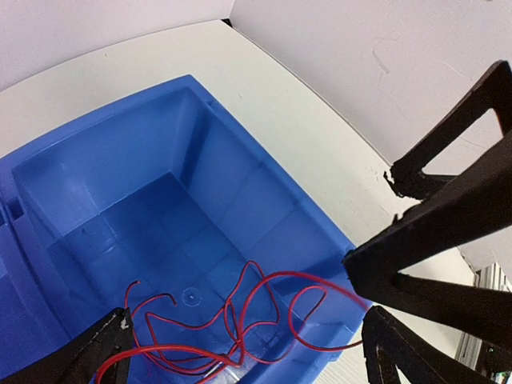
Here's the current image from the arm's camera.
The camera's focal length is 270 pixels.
Should the jaws be shifted right to match up with the blue bin near x=154, y=191?
no
How far in the gripper's pointing direction does the blue bin near x=154, y=191 lie beyond the fingertips? (Unit: metres) A rough figure will do. Answer in a sentence.
Moving straight along its axis, the tool tip reaches the level of the blue bin near x=154, y=191 after 0.17 m.
